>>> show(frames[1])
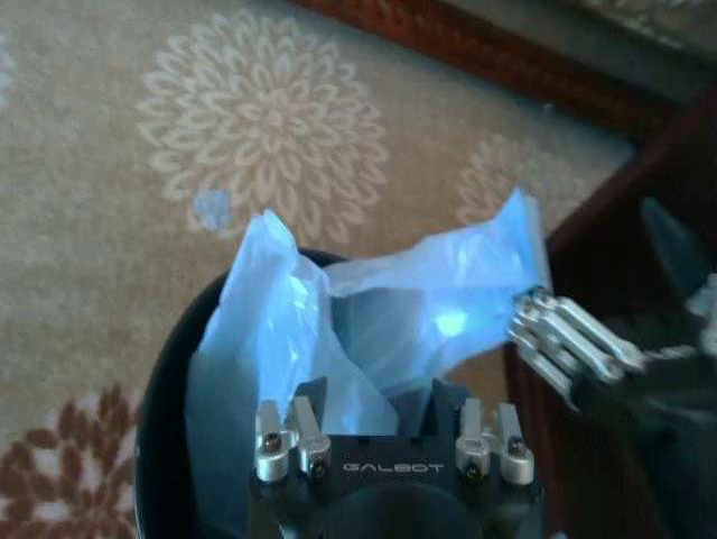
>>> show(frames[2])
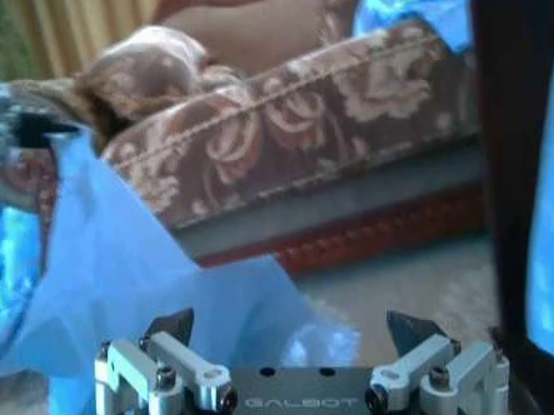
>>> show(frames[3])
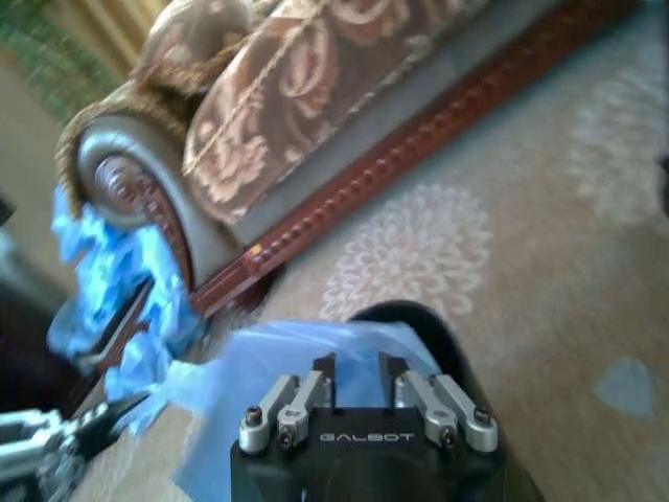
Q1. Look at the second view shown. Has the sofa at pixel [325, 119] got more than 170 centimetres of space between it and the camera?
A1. Nope.

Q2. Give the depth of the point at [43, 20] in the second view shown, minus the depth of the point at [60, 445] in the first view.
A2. 213.8 centimetres.

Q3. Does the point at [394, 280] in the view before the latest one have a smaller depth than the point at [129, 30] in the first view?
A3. Nope.

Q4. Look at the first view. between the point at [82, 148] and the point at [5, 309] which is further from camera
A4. The point at [82, 148].

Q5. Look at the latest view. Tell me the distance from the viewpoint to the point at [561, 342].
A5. Approximately 50.1 centimetres.

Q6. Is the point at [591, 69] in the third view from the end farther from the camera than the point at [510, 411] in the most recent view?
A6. Yep.

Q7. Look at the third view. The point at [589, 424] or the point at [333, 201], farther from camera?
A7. The point at [333, 201].

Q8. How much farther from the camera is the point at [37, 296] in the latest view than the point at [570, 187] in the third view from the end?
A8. 97.1 centimetres.

